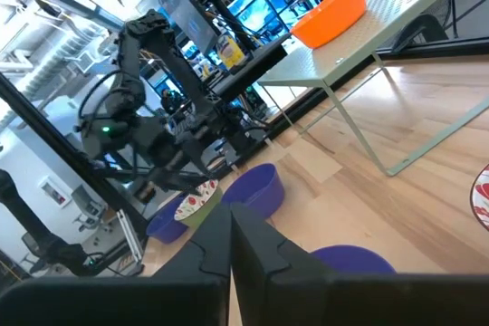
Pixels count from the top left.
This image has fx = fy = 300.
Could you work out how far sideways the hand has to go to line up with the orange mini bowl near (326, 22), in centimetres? right by 17.2 centimetres
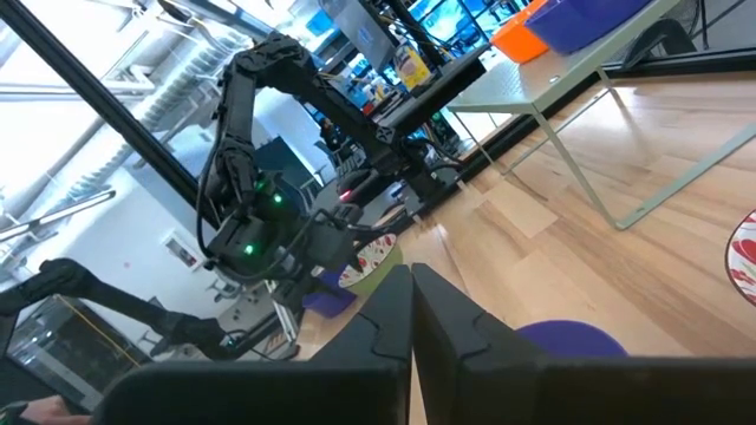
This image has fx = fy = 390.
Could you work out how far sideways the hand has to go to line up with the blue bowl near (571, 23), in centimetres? right by 16.6 centimetres
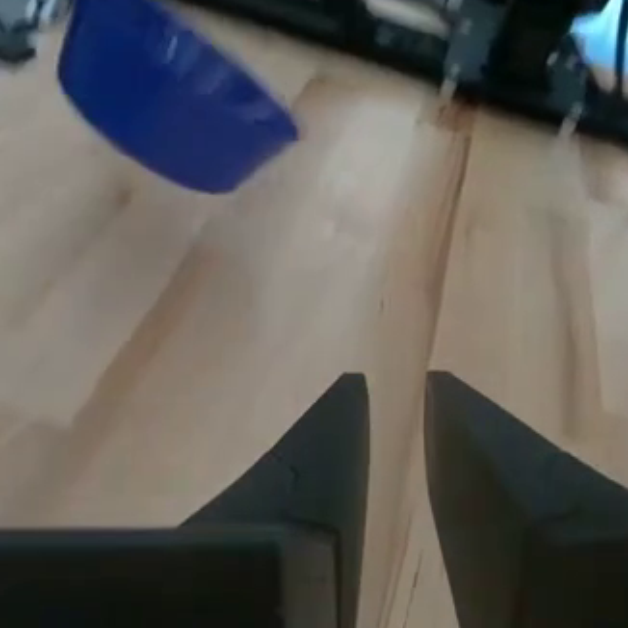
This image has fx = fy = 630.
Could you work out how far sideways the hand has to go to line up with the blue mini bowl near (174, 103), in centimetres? left by 7.5 centimetres
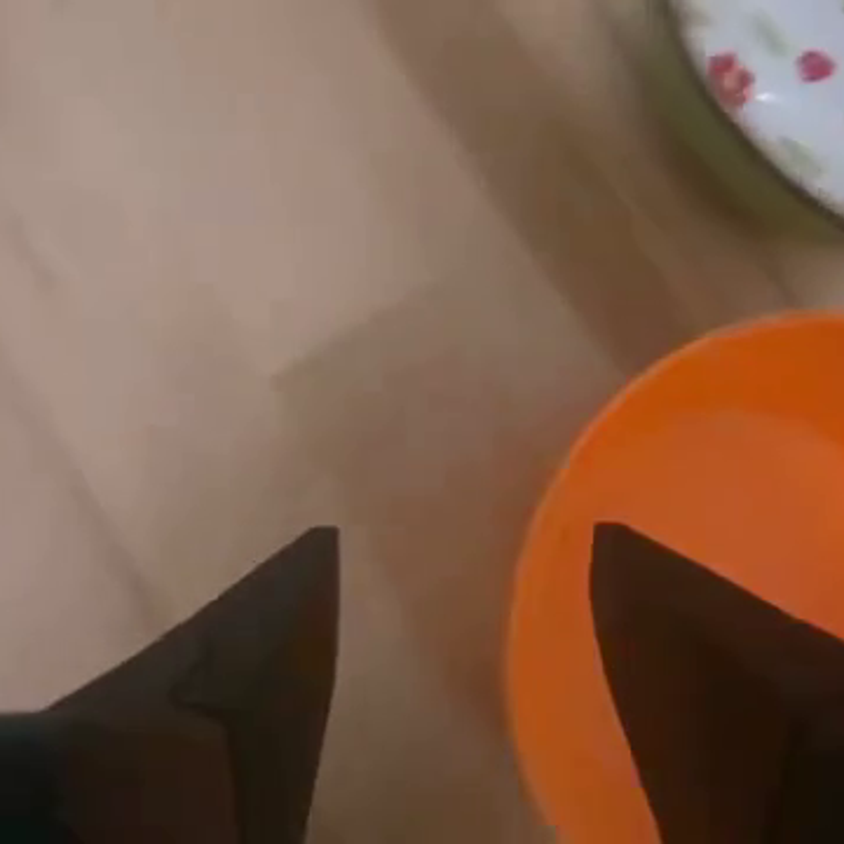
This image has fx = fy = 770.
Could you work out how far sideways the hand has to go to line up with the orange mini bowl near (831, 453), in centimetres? right by 9.0 centimetres
